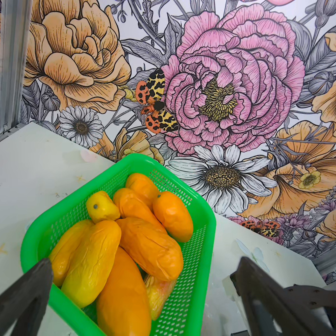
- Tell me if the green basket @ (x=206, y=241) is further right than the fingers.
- Yep.
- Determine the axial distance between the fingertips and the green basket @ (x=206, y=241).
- Approx. 0.219 m.
